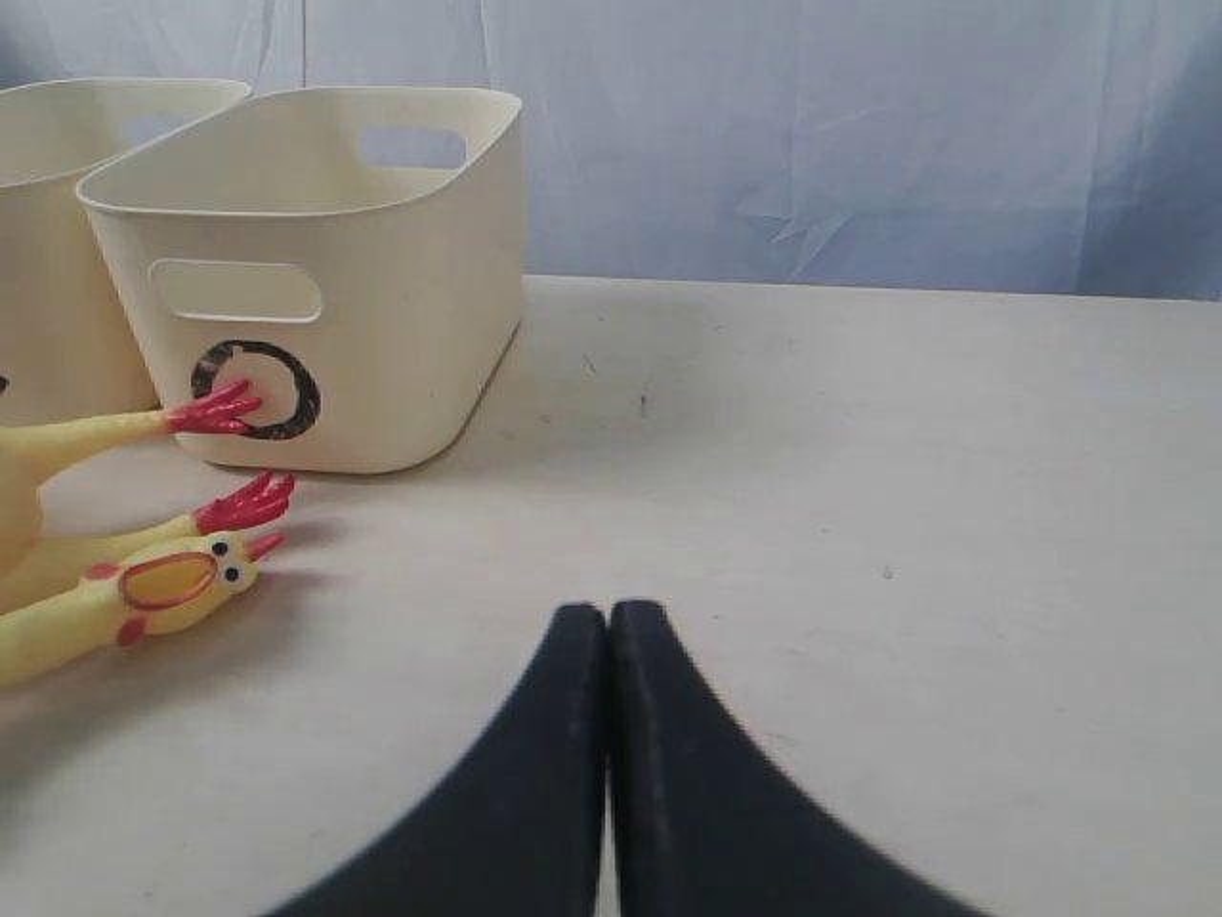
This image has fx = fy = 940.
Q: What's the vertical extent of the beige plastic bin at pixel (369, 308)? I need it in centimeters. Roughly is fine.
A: Its top is 14 cm up.
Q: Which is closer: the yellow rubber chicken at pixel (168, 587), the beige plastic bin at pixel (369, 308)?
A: Should be the yellow rubber chicken.
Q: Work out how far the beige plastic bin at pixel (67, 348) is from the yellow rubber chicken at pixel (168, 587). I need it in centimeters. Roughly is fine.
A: ~19 cm
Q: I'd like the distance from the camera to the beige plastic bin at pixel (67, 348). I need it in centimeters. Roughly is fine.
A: 49 cm or so.
